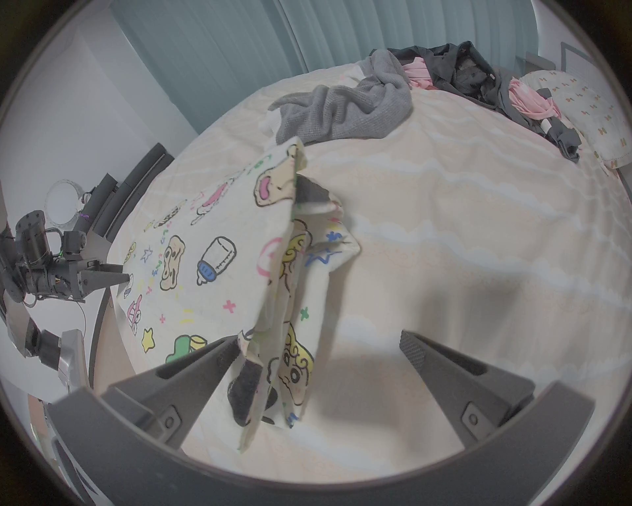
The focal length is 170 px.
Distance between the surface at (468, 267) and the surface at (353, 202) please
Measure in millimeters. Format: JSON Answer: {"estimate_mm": 101}
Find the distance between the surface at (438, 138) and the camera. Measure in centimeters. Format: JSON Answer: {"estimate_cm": 15.1}
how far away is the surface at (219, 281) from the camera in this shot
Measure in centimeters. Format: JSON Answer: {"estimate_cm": 9.1}
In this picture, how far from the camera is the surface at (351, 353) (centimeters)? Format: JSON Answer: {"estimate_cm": 9.2}
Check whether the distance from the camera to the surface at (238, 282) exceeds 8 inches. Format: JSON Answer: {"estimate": false}
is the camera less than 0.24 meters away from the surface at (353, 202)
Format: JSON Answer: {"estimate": true}
